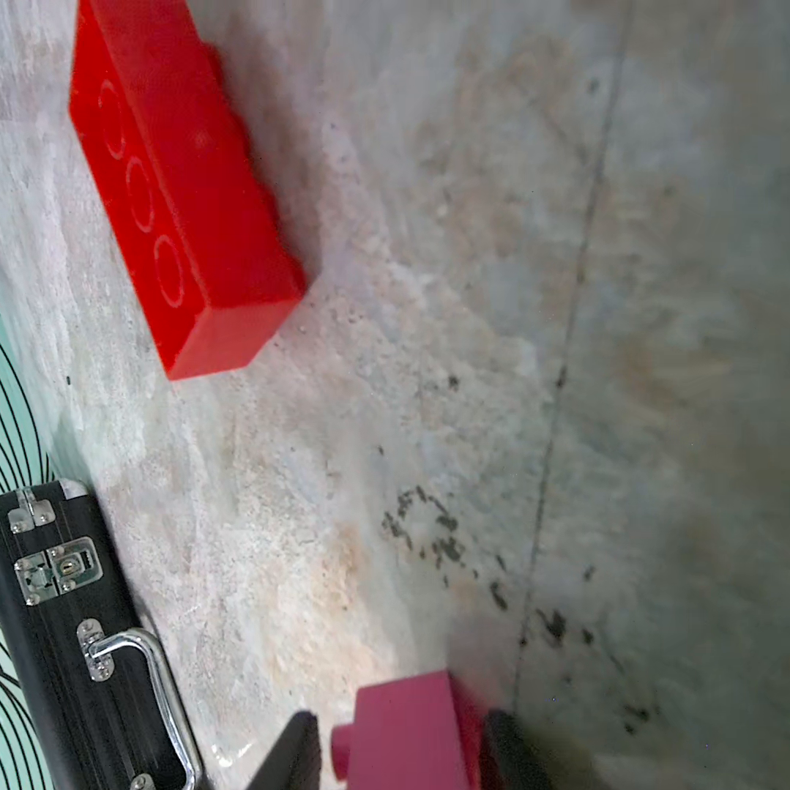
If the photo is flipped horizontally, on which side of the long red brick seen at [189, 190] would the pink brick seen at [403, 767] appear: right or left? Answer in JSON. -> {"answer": "left"}
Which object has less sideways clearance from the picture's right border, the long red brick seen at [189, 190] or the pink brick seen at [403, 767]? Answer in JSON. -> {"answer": "the pink brick"}
